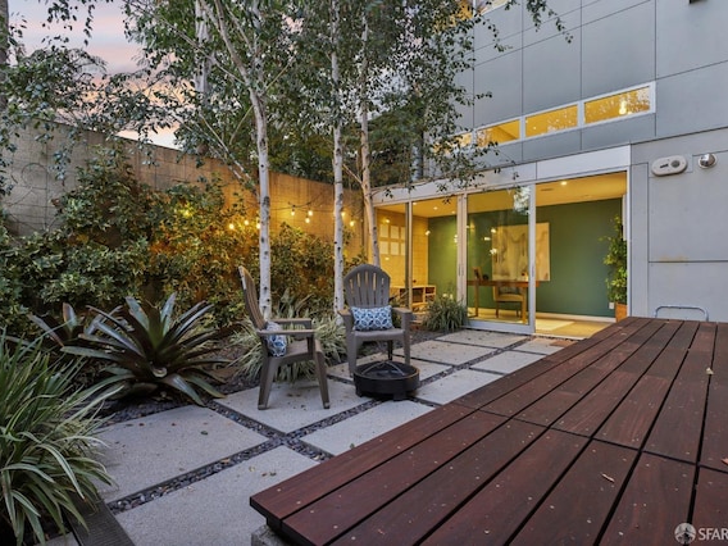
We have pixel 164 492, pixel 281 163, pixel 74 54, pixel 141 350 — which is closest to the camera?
pixel 164 492

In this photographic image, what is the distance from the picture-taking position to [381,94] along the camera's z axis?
18.6 ft

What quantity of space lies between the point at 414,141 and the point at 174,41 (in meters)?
2.96

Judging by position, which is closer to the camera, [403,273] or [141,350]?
[141,350]

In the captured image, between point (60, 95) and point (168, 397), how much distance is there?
3.25 metres

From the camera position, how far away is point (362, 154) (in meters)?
5.76

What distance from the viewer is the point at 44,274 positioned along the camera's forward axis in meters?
3.95

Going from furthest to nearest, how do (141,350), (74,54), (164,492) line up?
(74,54) → (141,350) → (164,492)

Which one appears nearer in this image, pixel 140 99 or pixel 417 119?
pixel 140 99

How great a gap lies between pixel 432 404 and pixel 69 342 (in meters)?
2.85

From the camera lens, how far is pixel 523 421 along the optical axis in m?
1.34

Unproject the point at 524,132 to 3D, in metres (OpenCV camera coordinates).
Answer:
(2.65, -2.32, 6.55)

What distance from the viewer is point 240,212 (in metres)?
5.79

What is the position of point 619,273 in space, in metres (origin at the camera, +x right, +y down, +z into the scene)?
(4.08, 0.01, 6.41)

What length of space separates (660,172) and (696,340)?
309 centimetres

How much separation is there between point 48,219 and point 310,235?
3687 mm

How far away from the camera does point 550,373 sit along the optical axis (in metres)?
1.92

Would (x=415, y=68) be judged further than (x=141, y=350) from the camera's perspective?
Yes

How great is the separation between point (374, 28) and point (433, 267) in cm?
466

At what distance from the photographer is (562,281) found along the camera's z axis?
27.1ft

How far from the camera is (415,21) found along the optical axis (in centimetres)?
510

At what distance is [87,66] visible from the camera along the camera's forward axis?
159 inches

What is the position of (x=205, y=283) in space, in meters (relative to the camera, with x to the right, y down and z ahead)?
(-2.18, 0.15, 5.30)
